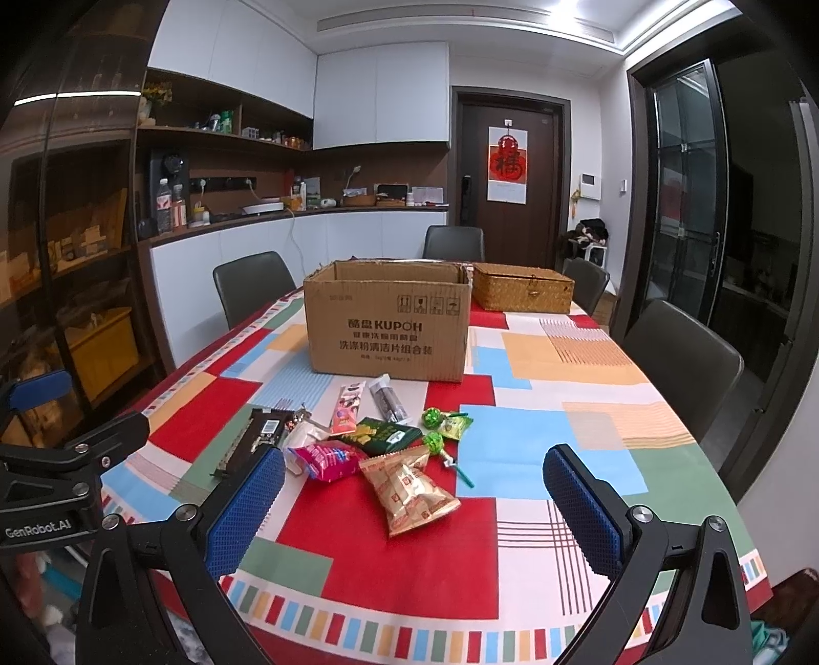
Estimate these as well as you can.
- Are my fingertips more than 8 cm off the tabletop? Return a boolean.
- True
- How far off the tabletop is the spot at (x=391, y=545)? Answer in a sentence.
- Its height is 0.0 cm.
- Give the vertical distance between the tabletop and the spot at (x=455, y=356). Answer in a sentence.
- It's 4.6 cm up.
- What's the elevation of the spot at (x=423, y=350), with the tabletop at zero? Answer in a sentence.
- Its height is 5.3 cm.
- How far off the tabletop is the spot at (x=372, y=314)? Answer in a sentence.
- It's 10.2 cm up.
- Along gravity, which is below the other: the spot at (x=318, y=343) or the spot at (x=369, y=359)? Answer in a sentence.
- The spot at (x=369, y=359) is lower.
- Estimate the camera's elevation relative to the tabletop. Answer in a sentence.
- It's 25.1 cm up.
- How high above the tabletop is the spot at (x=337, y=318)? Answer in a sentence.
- Its height is 9.6 cm.
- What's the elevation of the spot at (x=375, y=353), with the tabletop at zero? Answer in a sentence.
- Its height is 4.3 cm.
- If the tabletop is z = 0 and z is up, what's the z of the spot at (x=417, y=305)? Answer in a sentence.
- It's 11.9 cm up.
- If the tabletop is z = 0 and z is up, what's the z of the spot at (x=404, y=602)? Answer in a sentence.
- Its height is 0.0 cm.
